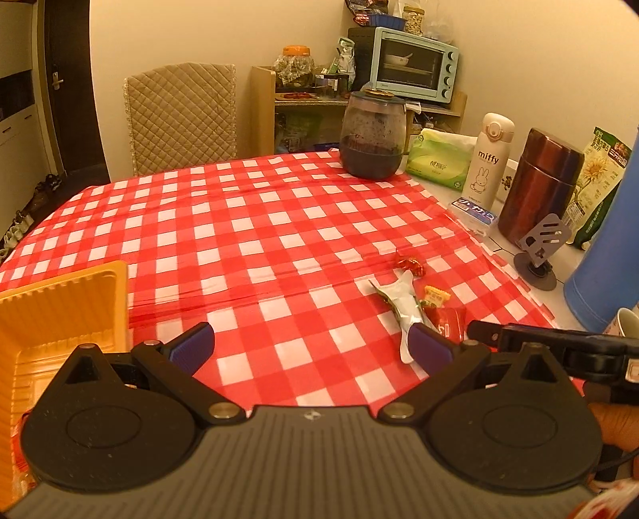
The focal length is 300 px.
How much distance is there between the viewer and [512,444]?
0.132 feet

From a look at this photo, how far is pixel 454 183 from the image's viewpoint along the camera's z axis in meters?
0.560

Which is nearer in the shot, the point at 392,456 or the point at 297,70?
the point at 392,456

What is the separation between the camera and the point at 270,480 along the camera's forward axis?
40 millimetres

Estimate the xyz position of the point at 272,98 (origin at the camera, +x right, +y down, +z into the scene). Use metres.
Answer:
(-0.130, -0.519, 0.905)

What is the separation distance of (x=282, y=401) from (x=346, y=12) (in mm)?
1518

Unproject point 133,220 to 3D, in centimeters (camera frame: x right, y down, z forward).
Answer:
(-27.5, -4.8, 40.1)

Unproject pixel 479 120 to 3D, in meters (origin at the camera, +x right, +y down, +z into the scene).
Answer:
(0.750, -0.585, 1.081)

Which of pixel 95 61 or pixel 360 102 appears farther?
pixel 95 61

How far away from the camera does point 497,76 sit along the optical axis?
896 mm

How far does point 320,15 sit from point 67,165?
9.379ft

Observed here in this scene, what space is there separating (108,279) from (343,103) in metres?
1.017

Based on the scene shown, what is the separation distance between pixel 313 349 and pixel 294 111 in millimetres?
1245

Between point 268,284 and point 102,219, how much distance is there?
1.047 ft

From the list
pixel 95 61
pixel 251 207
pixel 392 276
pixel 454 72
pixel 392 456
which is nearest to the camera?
pixel 392 456

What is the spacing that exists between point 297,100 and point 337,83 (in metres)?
0.213

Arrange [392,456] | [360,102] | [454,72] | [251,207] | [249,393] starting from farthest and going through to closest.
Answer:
[454,72] → [360,102] → [251,207] → [249,393] → [392,456]

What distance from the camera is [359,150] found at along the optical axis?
0.520 metres

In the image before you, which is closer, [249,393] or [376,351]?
[249,393]

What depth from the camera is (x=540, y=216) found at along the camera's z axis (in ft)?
1.249

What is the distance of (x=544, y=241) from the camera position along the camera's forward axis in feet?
1.101

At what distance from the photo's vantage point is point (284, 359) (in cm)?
25.5

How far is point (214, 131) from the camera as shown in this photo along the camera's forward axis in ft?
3.411
